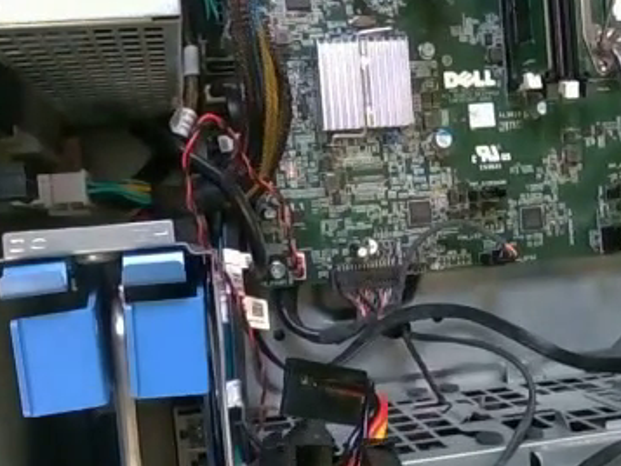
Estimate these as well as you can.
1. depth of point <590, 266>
36.8 cm
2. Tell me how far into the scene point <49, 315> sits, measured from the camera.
17.4 cm
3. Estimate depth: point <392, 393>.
33.7 cm
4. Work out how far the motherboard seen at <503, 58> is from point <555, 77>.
2.6 cm
